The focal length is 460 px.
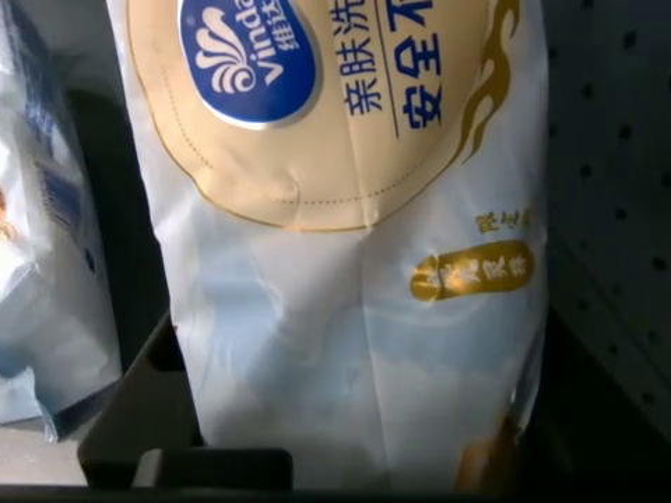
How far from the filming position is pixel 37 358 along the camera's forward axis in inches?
6.19

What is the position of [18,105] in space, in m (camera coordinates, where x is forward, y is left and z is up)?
(0.172, 0.122, 0.056)

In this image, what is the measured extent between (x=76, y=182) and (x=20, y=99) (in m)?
0.037

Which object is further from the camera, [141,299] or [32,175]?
[141,299]

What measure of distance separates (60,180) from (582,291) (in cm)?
25.1

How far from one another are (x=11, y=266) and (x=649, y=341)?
10.36 inches

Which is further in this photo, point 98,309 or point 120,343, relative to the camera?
point 120,343

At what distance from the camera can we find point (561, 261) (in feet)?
0.850

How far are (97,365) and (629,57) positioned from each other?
0.859ft

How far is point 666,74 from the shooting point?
0.193m

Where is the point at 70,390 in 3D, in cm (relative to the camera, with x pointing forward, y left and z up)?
(19.1, 11.3, -5.9)

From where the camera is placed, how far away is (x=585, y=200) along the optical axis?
0.237m

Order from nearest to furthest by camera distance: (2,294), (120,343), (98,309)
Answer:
(2,294) → (98,309) → (120,343)

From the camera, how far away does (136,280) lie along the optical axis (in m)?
0.247

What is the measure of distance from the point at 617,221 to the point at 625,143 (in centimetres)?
3.6

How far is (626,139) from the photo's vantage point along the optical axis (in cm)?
21.3

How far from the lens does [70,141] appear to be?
190 millimetres

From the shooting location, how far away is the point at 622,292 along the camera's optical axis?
0.763 ft

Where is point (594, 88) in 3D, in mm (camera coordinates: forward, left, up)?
(219, -117, 74)

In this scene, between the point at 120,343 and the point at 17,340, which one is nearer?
the point at 17,340

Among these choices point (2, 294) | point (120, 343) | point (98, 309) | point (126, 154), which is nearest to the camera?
point (2, 294)

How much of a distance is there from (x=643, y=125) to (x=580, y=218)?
0.053 m

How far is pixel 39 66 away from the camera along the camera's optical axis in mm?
202
